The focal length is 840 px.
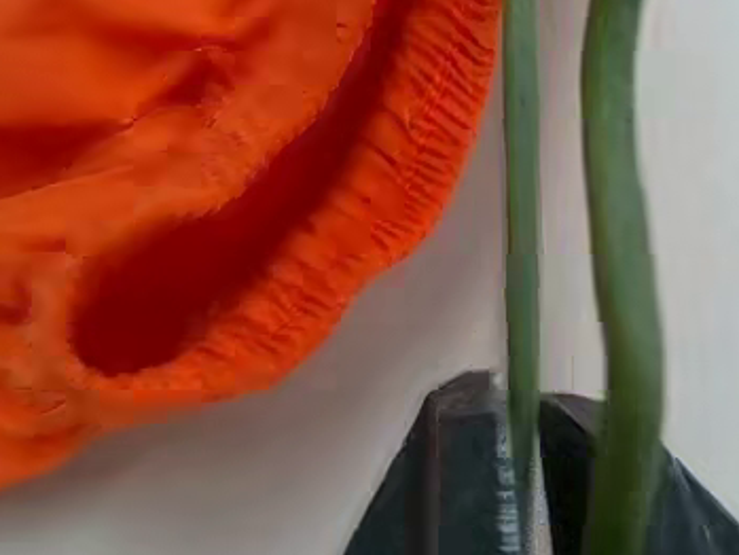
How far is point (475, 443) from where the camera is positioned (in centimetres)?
7.4

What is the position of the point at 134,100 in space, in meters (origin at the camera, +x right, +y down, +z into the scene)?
(-0.039, -0.030, 0.149)

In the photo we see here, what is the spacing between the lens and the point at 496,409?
0.265 feet

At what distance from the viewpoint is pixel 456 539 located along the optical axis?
6.3 centimetres

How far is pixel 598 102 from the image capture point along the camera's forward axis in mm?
64

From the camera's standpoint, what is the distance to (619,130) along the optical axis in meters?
0.06

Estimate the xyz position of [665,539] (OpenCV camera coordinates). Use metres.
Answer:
(0.023, 0.021, 0.062)

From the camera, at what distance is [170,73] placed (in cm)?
15.0

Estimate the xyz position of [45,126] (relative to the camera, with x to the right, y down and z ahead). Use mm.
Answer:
(-55, -26, 152)

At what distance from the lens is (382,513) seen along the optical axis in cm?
6.9

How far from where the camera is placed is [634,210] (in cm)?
6.3

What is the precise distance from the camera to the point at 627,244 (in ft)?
0.20
